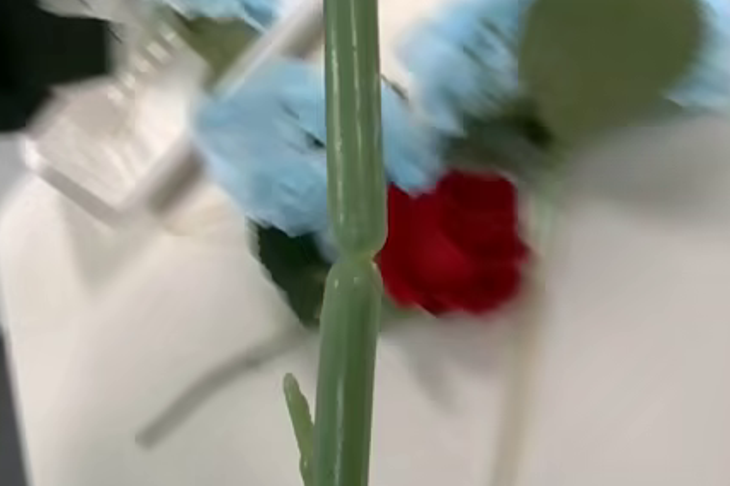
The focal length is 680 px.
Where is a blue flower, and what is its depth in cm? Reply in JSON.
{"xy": [267, 142], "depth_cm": 40.7}
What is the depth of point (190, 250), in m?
0.581
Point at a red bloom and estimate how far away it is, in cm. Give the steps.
Position in the image: (464, 242)
Edge pixels: (453, 171), (453, 310)
Size in pixels = 310 - 171 = 139 px
Physical size ~ 7.2 cm
Depth = focal length * physical size / size in pixels = 680 * 7.2 / 139 = 35.2 cm
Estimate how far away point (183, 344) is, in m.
0.515
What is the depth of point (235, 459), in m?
0.416
